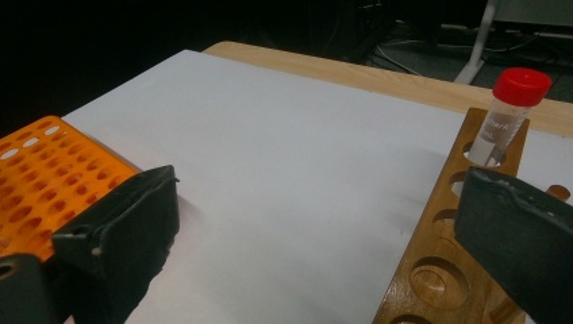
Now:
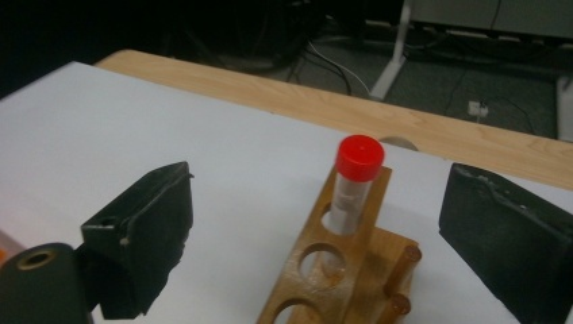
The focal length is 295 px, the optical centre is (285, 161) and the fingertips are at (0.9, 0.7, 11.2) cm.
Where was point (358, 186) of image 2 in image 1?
[514, 115]
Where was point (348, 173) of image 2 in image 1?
[510, 97]
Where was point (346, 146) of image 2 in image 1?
[509, 75]
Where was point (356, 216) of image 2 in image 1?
[500, 153]
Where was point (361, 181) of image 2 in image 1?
[522, 106]
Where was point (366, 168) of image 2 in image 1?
[533, 91]
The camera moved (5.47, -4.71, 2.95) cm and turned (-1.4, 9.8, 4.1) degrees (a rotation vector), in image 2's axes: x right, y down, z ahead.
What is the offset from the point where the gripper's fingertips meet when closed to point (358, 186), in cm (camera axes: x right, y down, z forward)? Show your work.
Match in image 1: (514, 115)
Lens distortion: small
With the camera's turn undone = (514, 115) rotated by (1.4, -9.8, -4.1) degrees = (439, 100)
Shift in y = 100 − 186 = -86 px
Pixels from centre = 100 − 161 = -61 px
Depth = (focal length × move down − pixels from centre × move ahead) / shift = (295 × (-4.71) − (-61) × 2.95) / (-86) = (-1389.45 − (-179.95)) / (-86) = -1209.5 / (-86) = 14.1 cm
Right of the camera = (x − centre x) × depth / focal length = (358 − 285) × 14.1 / 295 = 3.5 cm
Down from the camera = (y − centre y) × depth / focal length = (186 − 161) × 14.1 / 295 = 1.2 cm
From the fingertips = (right, down, depth) − fingertips = (3.5, 1.2, 14.1) − (0.9, 0.7, 11.2) = (2.6, 0.5, 2.9) cm
Would closing now pinch that exact spot? no
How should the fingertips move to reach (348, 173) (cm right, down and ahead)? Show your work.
Match in image 1: (510, 97)
Lens distortion: small
With the camera's turn undone = (510, 97) rotated by (1.4, -9.8, -4.1) degrees = (435, 84)
Shift in y = 84 − 173 = -89 px
Pixels from centre = 84 − 161 = -77 px
Depth = (focal length × move down − pixels from centre × move ahead) / shift = (295 × (-4.71) − (-77) × 2.95) / (-89) = (-1389.45 − (-227.15)) / (-89) = -1162.3 / (-89) = 13.1 cm
Right of the camera = (x − centre x) × depth / focal length = (348 − 285) × 13.1 / 295 = 2.8 cm
Down from the camera = (y − centre y) × depth / focal length = (173 − 161) × 13.1 / 295 = 0.5 cm
From the fingertips = (right, down, depth) − fingertips = (2.8, 0.5, 13.1) − (0.9, 0.7, 11.2) = (1.9, -0.2, 1.9) cm
Would closing now pinch that exact spot? no
